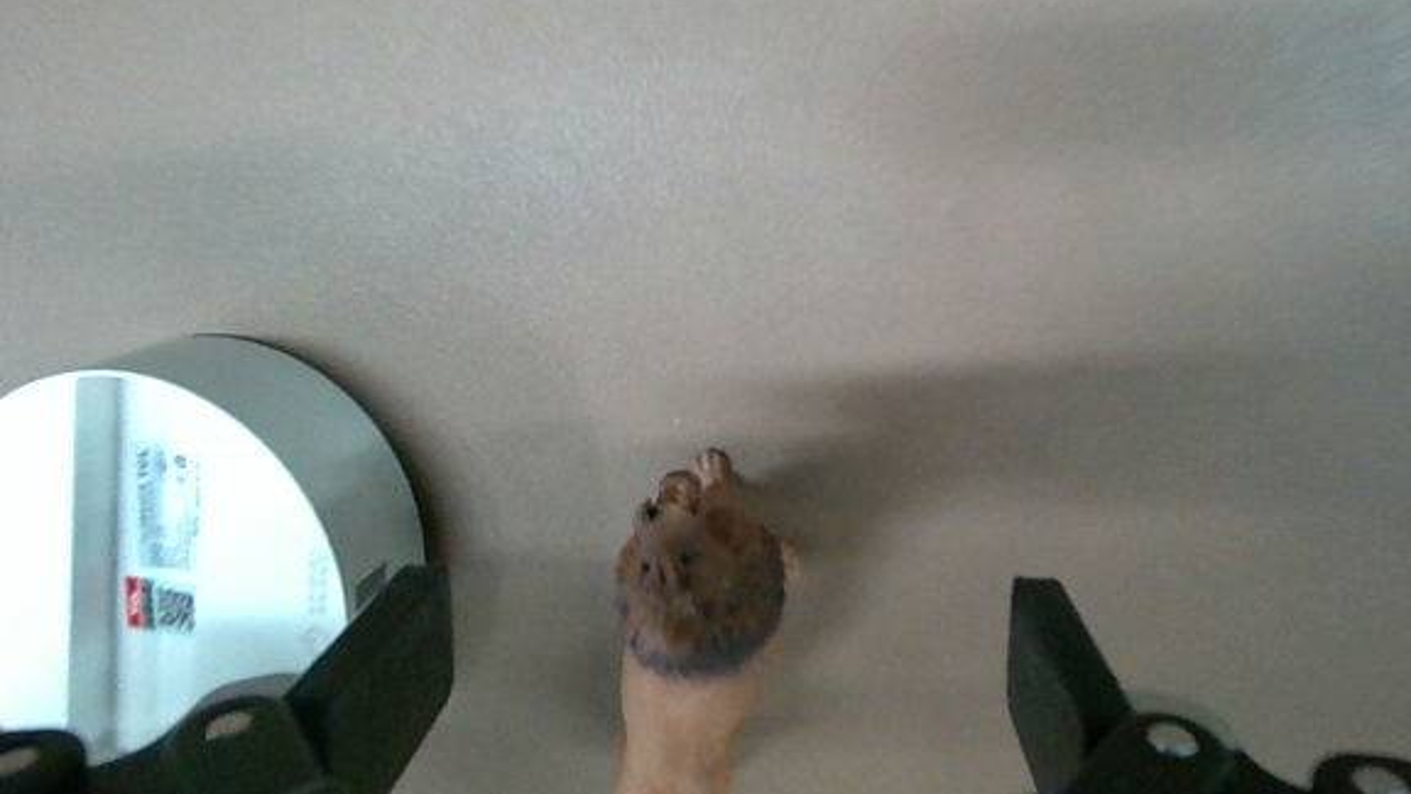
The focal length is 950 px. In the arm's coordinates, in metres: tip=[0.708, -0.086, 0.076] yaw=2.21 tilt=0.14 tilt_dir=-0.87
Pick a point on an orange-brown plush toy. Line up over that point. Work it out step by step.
Orange-brown plush toy: at (699, 569)
Going straight down, the gripper lands at: (747, 596)
Gap right in the image ≈ -0.009 m
Gap up in the image ≈ 0.007 m
Image right, in the arm's axes = (cos(yaw), sin(yaw)) = (cos(2.21), sin(2.21)) = (-0.597, 0.803)
Image up, in the arm's axes = (-sin(yaw), cos(yaw)) = (-0.803, -0.597)
Move = gap right · image right + gap up · image up = -0.009 · (-0.597, 0.803) + 0.007 · (-0.803, -0.597) = (0.000, -0.011) m
Target = tip + move = (0.708, -0.086) + (0.000, -0.011) = (0.708, -0.097) m
Distance to move = √(0.000² + (-0.011)²) = 0.011 m
Lined up already (within 0.02 m)? 0.011 < 0.02, so yes
